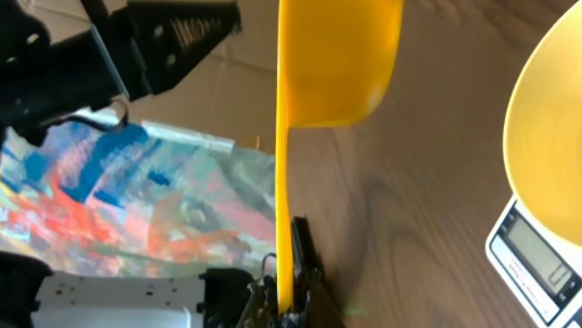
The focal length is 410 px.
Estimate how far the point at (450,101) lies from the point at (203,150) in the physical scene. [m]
0.737 m
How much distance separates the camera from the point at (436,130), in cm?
41.5 cm
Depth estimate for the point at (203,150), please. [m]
1.037 m
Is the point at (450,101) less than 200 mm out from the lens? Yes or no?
no
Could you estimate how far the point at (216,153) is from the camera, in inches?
41.1 in
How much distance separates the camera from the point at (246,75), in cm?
94.0 cm
